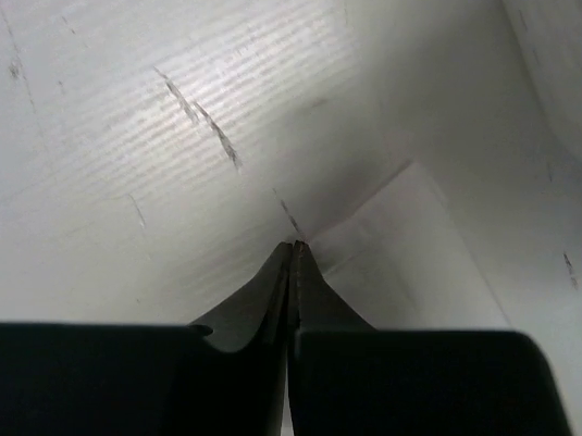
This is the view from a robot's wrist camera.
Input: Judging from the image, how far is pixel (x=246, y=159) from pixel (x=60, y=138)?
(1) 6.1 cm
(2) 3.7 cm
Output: (1) 6.1 cm
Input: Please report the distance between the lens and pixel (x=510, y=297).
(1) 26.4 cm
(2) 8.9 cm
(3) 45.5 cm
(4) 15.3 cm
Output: (4) 15.3 cm
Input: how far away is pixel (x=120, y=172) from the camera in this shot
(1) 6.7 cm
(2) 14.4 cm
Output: (2) 14.4 cm
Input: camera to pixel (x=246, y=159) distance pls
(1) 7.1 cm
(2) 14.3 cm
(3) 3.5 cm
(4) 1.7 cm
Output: (2) 14.3 cm
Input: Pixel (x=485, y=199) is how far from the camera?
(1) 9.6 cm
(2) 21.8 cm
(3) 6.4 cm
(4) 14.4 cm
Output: (4) 14.4 cm
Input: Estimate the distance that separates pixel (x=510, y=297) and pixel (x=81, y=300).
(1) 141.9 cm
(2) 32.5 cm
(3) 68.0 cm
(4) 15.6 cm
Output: (4) 15.6 cm
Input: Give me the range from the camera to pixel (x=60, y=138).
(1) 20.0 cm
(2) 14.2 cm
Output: (2) 14.2 cm
